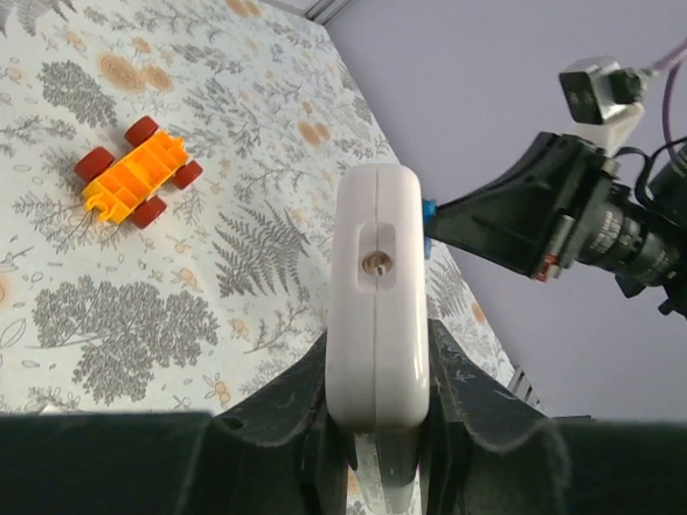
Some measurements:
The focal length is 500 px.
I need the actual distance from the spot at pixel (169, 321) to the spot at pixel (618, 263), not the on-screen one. 0.338 m
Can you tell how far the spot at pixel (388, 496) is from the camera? 0.115 m
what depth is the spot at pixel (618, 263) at 0.353 m
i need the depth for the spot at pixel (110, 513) 0.032 m
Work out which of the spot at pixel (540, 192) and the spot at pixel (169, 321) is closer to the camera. the spot at pixel (540, 192)
